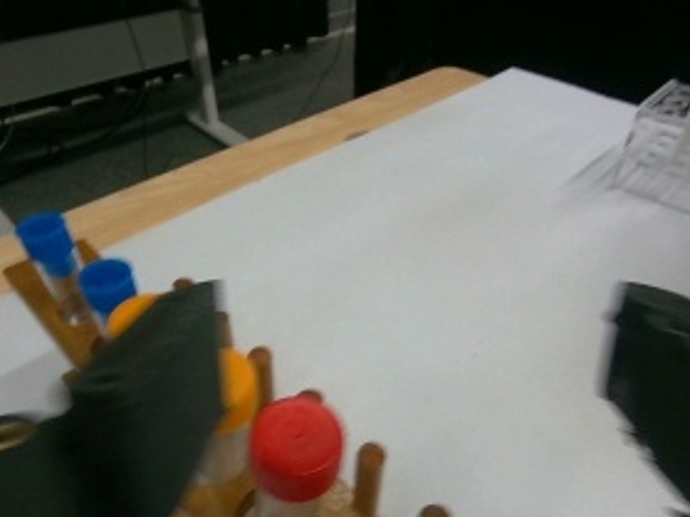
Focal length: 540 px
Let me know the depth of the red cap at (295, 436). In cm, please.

Somewhere near 11.7 centimetres.

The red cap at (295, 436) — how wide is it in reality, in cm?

Probably around 2.0 centimetres.

